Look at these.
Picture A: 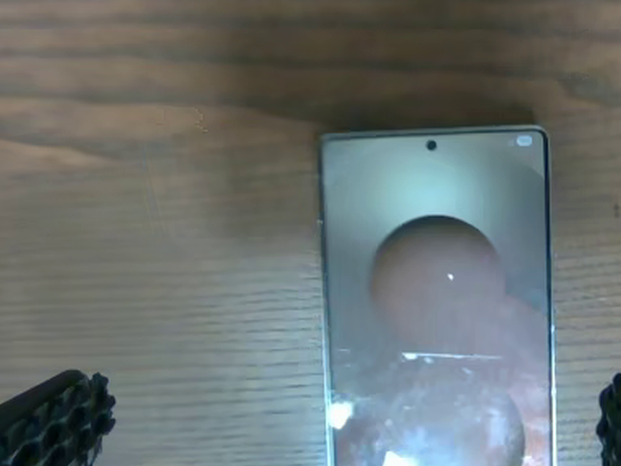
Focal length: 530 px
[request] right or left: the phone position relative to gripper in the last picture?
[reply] Right
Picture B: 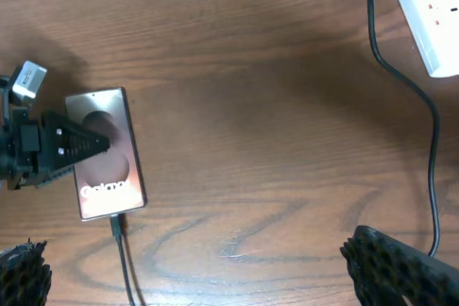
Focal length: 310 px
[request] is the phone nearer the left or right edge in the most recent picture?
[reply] Left
